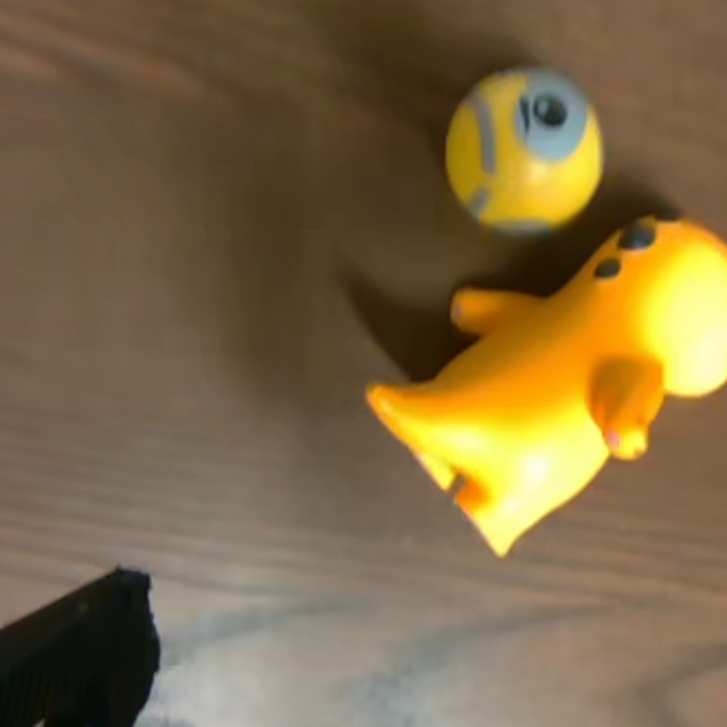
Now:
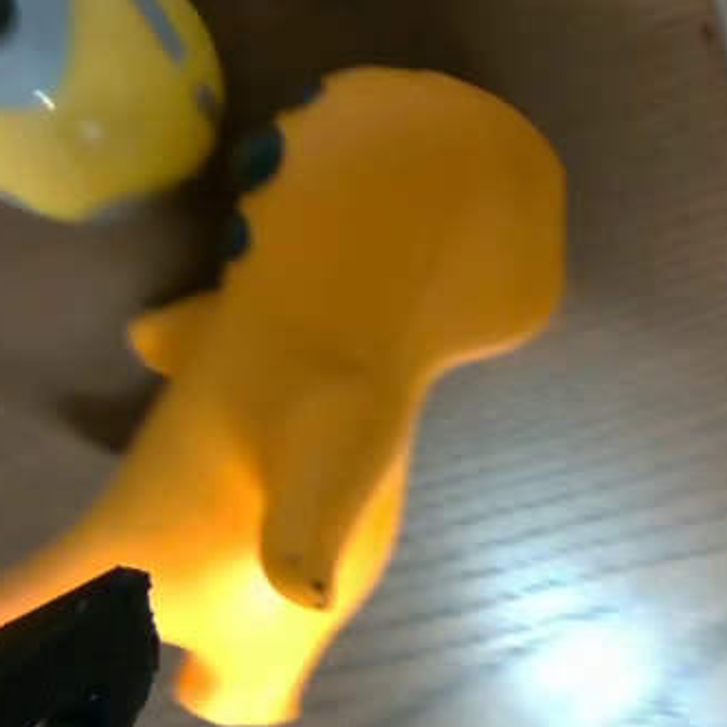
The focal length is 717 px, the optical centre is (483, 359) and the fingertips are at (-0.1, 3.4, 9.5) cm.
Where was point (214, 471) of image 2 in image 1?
[564, 379]
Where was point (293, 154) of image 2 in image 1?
[657, 242]
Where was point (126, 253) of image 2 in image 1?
[473, 252]
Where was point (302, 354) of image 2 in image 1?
[631, 340]
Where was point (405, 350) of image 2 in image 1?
[674, 366]
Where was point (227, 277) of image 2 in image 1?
[589, 286]
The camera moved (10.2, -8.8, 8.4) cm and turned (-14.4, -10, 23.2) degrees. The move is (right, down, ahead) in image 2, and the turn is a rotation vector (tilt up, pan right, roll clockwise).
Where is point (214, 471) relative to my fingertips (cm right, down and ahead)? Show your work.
Same point in image 1: (564, 379)
Lens distortion: small
Without the rotation = (564, 379) rotated by (14.4, 10, -23.2) degrees = (660, 135)
Shift in x = 660 - 214 = 446 px
Pixels from centre = 660 - 483 = 177 px
Depth = (focal length · move right - pixels from centre · move ahead) / shift = (717 · 10.2 - 177 · 8.4) / 446 = (7313.4 - 1486.8) / 446 = 5826.6 / 446 = 13.1 cm
Right of the camera = (x - centre x) · depth / focal length = (214 - 483) · 13.1 / 717 = -4.9 cm
Down from the camera = (y - centre y) · depth / focal length = (471 - 359) · 13.1 / 717 = 2.0 cm
Offset = (right, down, depth) - fingertips = (-4.9, 2.0, 13.1) - (-0.1, 3.4, 9.5) = (-4.8, -1.4, 3.6) cm
Between the fingers? no
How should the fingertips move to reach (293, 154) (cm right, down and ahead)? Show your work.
Same point in image 1: (657, 242)
Lens distortion: small
Without the rotation = (657, 242) rotated by (14.4, 10, -23.2) degrees = (706, -62)
Shift in x = 706 - 293 = 413 px
Pixels from centre = 706 - 483 = 223 px
Depth = (focal length · move right - pixels from centre · move ahead) / shift = (717 · 10.2 - 223 · 8.4) / 413 = (7313.4 - 1873.2) / 413 = 5440.2 / 413 = 13.2 cm
Right of the camera = (x - centre x) · depth / focal length = (293 - 483) · 13.2 / 717 = -3.5 cm
Down from the camera = (y - centre y) · depth / focal length = (154 - 359) · 13.2 / 717 = -3.8 cm
Offset = (right, down, depth) - fingertips = (-3.5, -3.8, 13.2) - (-0.1, 3.4, 9.5) = (-3.4, -7.2, 3.7) cm
Between the fingers? no
